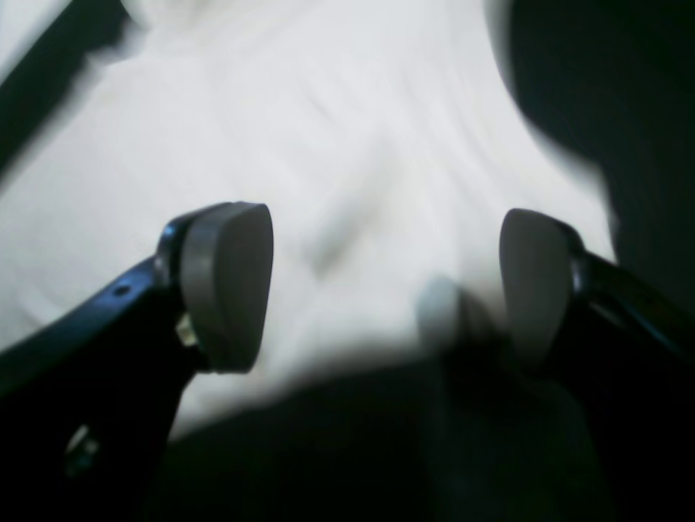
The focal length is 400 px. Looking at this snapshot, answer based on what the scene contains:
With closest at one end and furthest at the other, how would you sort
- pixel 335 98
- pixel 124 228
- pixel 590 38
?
pixel 590 38, pixel 335 98, pixel 124 228

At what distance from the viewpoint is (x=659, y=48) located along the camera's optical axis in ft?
0.533

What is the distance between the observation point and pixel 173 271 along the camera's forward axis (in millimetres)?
74

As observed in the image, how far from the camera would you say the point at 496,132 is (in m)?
0.197

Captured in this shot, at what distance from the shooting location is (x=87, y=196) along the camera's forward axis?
0.397 m

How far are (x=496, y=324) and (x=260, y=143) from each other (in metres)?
0.198

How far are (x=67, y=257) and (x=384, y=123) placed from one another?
0.354m

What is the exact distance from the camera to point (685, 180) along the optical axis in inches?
6.11

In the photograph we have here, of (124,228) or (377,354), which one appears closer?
(377,354)

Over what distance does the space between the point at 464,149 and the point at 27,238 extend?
47.8 centimetres

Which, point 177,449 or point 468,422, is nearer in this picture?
point 468,422

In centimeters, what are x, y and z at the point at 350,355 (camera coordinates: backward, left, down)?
(-23.9, -0.3, 5.7)

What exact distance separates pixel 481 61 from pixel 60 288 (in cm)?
43.2

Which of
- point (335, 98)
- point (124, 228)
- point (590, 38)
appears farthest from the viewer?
point (124, 228)

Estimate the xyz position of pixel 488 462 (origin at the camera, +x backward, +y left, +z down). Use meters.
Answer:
(-0.193, -0.071, 0.101)

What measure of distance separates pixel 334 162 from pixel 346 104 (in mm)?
36

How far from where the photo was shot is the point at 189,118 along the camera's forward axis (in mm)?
324

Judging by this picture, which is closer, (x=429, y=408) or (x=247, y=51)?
(x=429, y=408)

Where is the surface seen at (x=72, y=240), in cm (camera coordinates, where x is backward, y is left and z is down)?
(-40.8, 26.5, -2.0)

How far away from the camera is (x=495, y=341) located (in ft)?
0.635

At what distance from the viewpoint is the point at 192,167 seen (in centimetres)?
32.1

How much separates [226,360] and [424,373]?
0.497ft

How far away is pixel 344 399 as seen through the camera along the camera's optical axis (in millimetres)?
241
